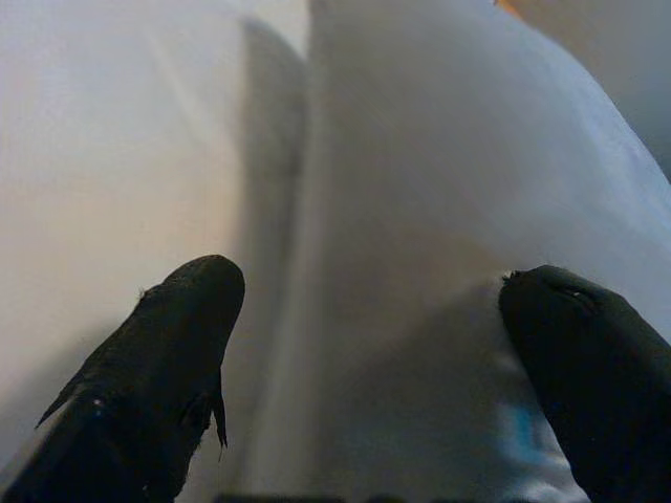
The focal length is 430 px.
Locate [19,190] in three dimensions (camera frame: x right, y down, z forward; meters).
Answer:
(-0.108, -0.022, 0.146)

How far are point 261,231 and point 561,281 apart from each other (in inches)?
5.76

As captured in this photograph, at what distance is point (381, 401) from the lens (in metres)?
0.099

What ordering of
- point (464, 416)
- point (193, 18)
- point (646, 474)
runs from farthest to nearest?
point (193, 18)
point (464, 416)
point (646, 474)

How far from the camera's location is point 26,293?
0.135 meters

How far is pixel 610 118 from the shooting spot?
16.2 centimetres

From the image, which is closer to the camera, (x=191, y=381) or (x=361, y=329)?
(x=191, y=381)

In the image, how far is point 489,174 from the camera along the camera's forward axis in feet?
0.399

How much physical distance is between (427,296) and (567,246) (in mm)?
41

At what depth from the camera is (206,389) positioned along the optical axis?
8.0cm

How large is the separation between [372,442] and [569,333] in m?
0.048

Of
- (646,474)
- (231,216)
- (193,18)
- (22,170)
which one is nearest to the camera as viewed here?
(646,474)

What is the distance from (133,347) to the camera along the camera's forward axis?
65 millimetres

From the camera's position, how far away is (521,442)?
3.58 inches

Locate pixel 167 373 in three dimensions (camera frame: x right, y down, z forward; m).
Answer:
(-0.026, 0.018, 0.065)

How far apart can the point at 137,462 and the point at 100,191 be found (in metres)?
0.132

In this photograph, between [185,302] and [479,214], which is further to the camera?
[479,214]

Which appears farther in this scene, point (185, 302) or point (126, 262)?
point (126, 262)

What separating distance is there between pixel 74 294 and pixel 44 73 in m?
0.092

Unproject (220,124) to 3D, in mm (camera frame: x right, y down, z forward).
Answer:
(-59, -67, 219)

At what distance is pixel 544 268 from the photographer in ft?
0.303

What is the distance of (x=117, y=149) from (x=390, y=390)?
14.8 centimetres

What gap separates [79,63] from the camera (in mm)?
180
